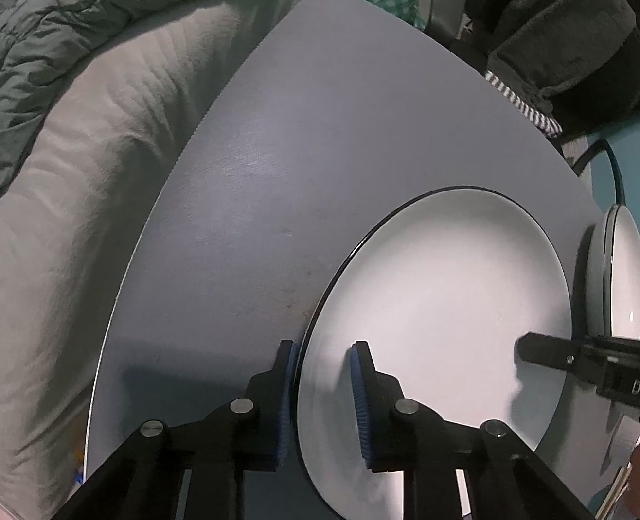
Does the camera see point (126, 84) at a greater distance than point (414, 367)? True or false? true
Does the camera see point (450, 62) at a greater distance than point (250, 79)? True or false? true
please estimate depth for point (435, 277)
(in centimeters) It's about 13.6 centimetres away.
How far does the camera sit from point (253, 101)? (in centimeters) Maybe 12.5 centimetres.
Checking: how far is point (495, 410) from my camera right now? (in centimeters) It's about 13.9 centimetres away.
